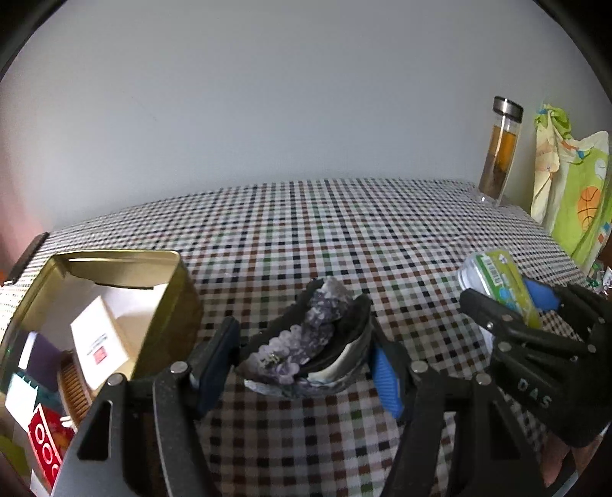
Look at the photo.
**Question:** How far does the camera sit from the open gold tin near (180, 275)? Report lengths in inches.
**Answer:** About 5.3 inches.

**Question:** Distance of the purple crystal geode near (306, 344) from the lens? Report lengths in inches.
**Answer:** About 3.6 inches.

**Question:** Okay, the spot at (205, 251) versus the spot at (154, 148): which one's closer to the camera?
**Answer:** The spot at (205, 251).

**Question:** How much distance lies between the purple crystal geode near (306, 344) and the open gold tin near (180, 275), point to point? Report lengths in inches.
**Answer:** About 3.7 inches.

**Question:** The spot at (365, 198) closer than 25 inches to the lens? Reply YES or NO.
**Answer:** YES.

